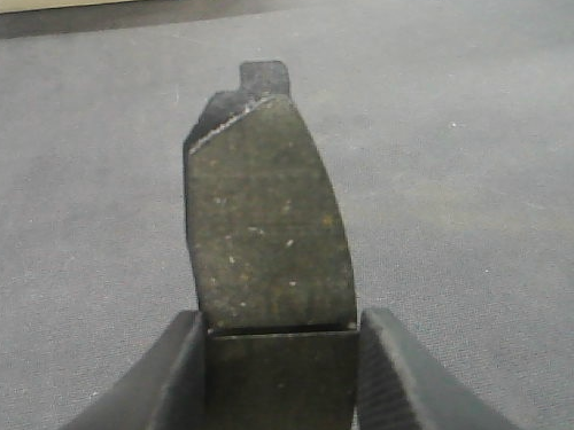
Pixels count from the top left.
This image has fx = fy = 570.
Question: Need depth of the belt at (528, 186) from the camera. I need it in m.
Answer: 0.544m

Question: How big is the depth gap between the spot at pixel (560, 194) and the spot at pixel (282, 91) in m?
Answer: 0.396m

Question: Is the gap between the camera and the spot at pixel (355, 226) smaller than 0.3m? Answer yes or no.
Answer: No

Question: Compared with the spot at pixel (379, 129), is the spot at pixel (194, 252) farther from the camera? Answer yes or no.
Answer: No

